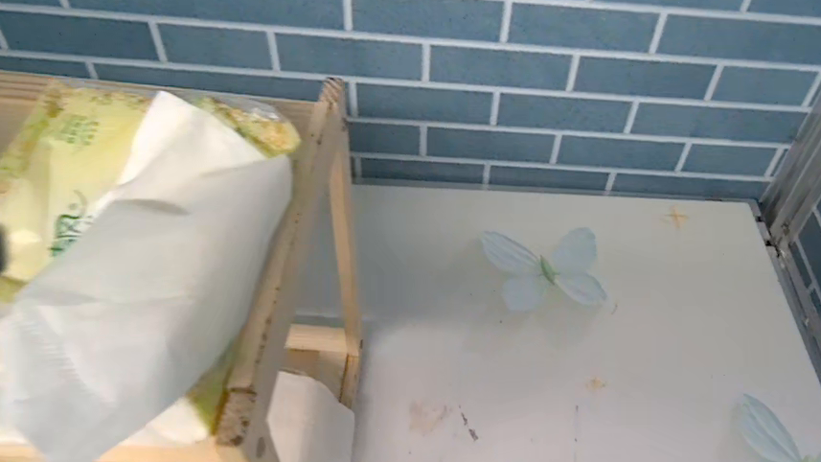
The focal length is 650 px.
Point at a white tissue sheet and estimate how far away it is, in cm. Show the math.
Position in the image: (125, 319)
Edge pixels: (28, 440), (250, 143)
Span in the image = sqrt((250 - 28)**2 + (440 - 143)**2) = 371 px
Real span ~ 11.7 cm
Depth = focal length * real span / span in the image = 650 * 11.7 / 371 = 20.5 cm
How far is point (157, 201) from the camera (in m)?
0.222
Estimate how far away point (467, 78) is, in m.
0.564
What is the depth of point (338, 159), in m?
0.336
